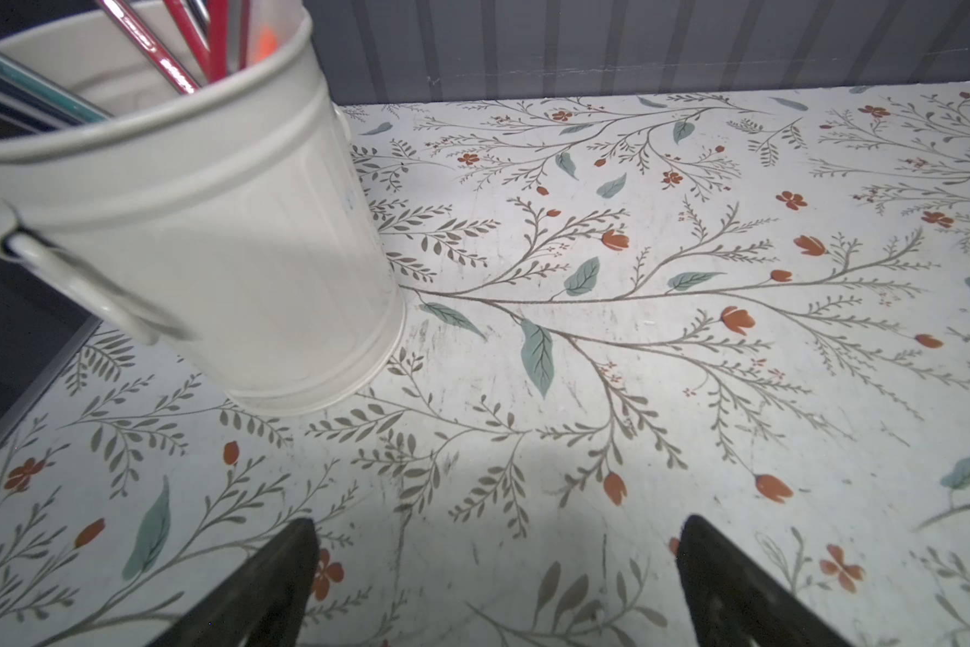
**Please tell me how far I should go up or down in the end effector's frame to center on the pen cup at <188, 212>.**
The gripper should go 7.1cm up.

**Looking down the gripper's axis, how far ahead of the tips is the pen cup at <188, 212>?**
3.1cm forward.

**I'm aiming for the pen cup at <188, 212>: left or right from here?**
From what I can see, left.

